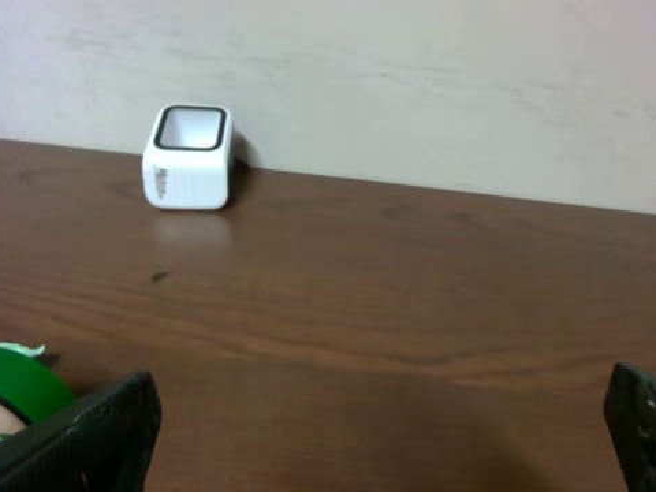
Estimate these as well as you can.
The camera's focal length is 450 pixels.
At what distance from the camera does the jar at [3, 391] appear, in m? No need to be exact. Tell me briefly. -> About 0.21 m.
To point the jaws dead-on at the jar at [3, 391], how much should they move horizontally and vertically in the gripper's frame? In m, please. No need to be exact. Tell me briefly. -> It's 0.17 m to the left and 0.08 m down.
